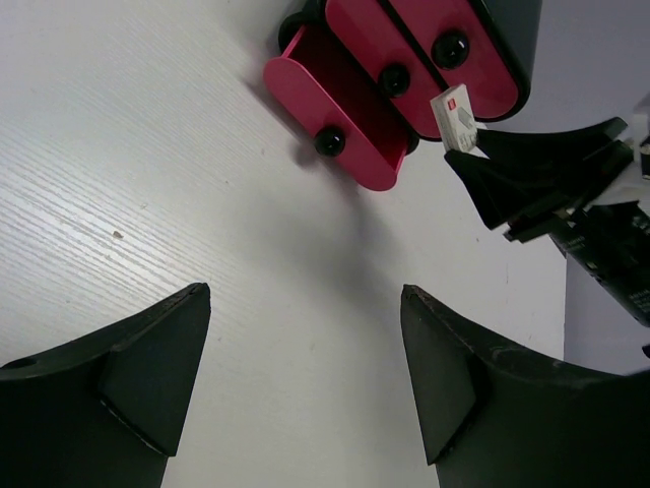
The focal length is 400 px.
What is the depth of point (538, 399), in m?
0.055
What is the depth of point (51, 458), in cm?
6.6
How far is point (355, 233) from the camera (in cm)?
44.6
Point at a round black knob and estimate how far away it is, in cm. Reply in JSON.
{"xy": [450, 51], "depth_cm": 32.1}
